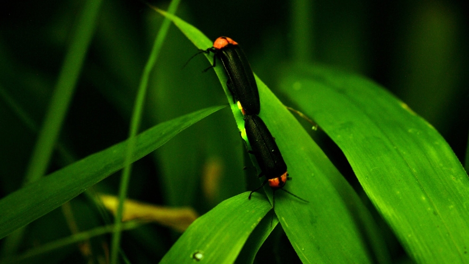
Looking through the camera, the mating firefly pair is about 4.2 centimeters away.
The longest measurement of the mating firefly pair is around 2.0 centimeters.
